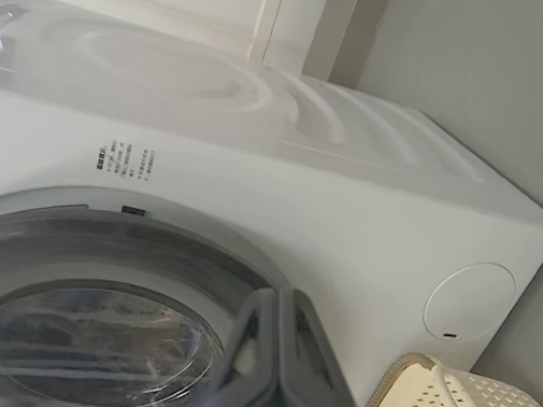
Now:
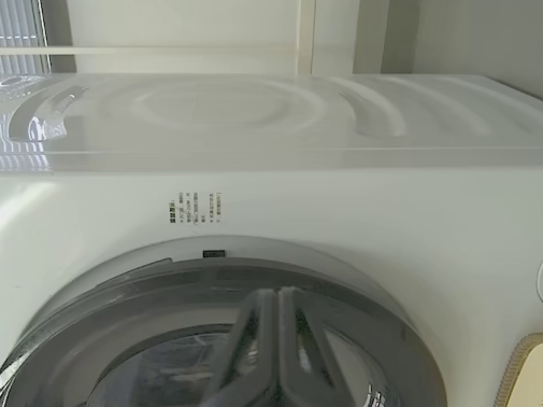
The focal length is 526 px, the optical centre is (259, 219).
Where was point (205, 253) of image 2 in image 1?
[125, 208]
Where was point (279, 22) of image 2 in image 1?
[242, 3]
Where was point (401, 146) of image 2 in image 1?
[336, 153]
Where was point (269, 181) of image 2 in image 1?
[206, 152]
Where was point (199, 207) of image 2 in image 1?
[130, 160]
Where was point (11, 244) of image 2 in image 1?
out of view
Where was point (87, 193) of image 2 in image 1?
[14, 116]
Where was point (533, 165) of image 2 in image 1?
[448, 199]
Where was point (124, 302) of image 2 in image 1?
[28, 238]
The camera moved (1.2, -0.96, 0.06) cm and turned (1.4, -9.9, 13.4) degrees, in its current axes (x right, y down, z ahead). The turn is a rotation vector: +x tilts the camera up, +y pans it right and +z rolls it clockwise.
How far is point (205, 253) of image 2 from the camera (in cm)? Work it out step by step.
Same point in image 1: (125, 208)
Lens distortion: small
Corrected for the turn = (125, 208) rotated by (-1.4, 9.9, -13.4) degrees = (220, 241)
Parallax in x = 220 - 205 = 15 px
Pixels from centre = 220 - 259 = -39 px
Depth = (focal length * move right - pixels from centre * move ahead) / parallax = (526 * 1.2 - (-39) * 0.06) / 15 = (631.2 - (-2.34)) / 15 = 633.54 / 15 = 42.2 cm
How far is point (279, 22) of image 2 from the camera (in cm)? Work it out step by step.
Same point in image 1: (242, 3)
Lens distortion: small
Corrected for the turn = (242, 3) rotated by (-1.4, 9.9, -13.4) degrees = (284, 17)
Parallax in x = 284 - 279 = 5 px, too small to triangulate
Estimated depth ≈ 103.8 cm
